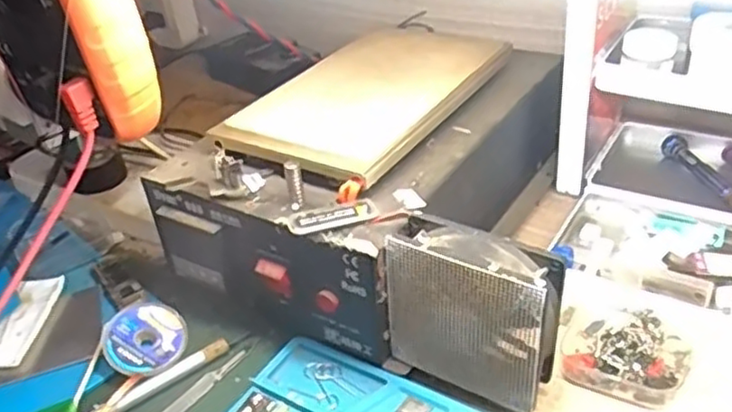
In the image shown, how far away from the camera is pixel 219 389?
1.231 ft

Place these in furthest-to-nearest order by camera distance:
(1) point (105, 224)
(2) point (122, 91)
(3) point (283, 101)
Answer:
1. (1) point (105, 224)
2. (3) point (283, 101)
3. (2) point (122, 91)

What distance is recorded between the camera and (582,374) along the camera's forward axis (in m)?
0.356

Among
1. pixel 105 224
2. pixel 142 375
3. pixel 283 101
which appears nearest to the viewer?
pixel 142 375

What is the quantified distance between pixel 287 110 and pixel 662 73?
0.238m

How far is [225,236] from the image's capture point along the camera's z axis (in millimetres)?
383

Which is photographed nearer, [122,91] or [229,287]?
[122,91]

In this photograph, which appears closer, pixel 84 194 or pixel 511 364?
pixel 511 364

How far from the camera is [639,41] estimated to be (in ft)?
1.392

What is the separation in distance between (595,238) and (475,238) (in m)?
0.160

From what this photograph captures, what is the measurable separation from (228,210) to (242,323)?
83mm

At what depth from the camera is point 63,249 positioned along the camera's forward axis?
1.604ft

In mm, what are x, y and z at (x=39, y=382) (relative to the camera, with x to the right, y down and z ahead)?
(-189, 102, 392)

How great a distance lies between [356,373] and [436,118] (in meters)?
0.155

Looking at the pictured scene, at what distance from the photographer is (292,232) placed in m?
0.335

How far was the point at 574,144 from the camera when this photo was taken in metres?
0.470

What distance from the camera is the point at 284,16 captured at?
0.700 meters

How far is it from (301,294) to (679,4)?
0.340 metres

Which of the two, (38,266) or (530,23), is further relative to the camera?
(530,23)

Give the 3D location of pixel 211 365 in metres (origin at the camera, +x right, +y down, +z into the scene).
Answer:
(-0.089, 0.092, 0.389)

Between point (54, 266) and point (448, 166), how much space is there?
0.281m

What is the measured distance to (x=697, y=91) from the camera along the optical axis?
0.421 m

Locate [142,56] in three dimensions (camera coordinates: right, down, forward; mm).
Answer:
(-106, -71, 322)
